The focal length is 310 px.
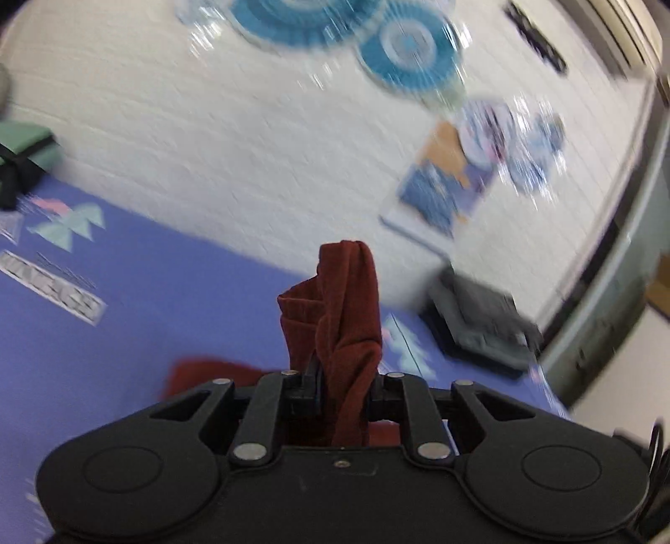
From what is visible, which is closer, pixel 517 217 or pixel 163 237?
pixel 163 237

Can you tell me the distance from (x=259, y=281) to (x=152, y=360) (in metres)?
0.254

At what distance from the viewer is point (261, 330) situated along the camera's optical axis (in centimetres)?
37.4

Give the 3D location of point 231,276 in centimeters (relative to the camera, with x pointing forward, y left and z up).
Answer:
(44.7, 16.9, 1.2)

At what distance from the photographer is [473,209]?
2.106 ft

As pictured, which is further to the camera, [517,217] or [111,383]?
[517,217]

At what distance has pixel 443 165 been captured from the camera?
1.906 feet

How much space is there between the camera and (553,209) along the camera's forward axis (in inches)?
27.09

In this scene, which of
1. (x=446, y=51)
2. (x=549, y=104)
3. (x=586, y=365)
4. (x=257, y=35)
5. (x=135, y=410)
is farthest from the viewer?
(x=586, y=365)

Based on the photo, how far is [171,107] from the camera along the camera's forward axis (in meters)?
0.424

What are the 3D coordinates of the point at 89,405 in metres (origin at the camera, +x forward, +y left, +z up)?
(0.163, 0.194, -0.092)

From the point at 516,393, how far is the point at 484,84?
2.208 ft

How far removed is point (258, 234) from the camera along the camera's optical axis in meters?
0.575

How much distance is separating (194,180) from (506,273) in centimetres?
76.7

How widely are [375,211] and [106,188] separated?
0.551 m

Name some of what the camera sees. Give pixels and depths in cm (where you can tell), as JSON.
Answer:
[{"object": "dark folded bag", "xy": [478, 322], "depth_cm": 53.9}, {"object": "white brick wall", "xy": [251, 126], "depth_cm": 47.8}, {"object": "pants", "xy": [344, 310]}]

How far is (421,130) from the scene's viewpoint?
53.8 centimetres

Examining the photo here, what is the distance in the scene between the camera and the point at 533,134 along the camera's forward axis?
57.6 cm
